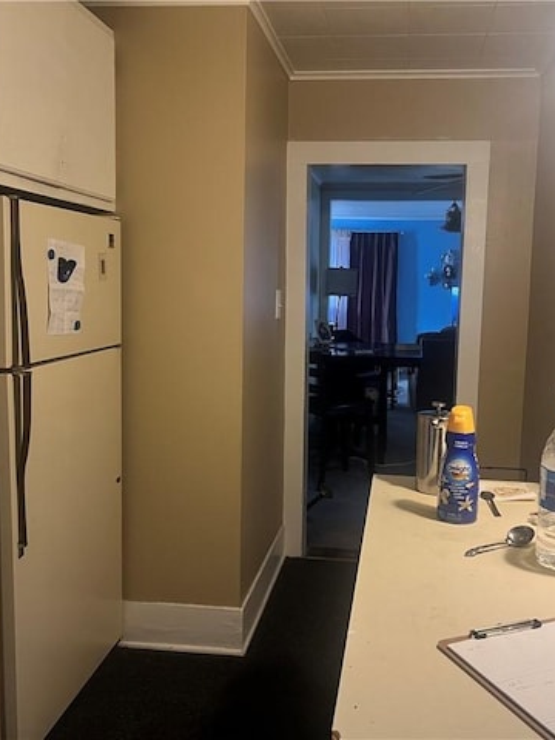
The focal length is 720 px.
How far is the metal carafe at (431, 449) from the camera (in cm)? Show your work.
Edge pixels: (434, 402), (424, 493)
True size across the line of sight ~ 22.6 cm
Apparent size = sqrt((434 - 424)**2 + (493 - 402)**2) = 92 px
Distance = focal length * true size / apparent size = 720 * 22.6 / 92 = 176.9 cm
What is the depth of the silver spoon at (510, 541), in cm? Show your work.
Edge pixels: (466, 550), (534, 537)
True size across the line of sight ~ 13.9 cm
Apparent size = sqrt((534 - 466)**2 + (550 - 537)**2) = 69 px
Distance = focal length * true size / apparent size = 720 * 13.9 / 69 = 145.0 cm
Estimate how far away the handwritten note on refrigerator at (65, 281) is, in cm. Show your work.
Edge pixels: (64, 241), (64, 335)
True size across the line of sight ~ 26.7 cm
Apparent size = 335 - 241 = 94 px
Distance = focal length * true size / apparent size = 720 * 26.7 / 94 = 204.5 cm
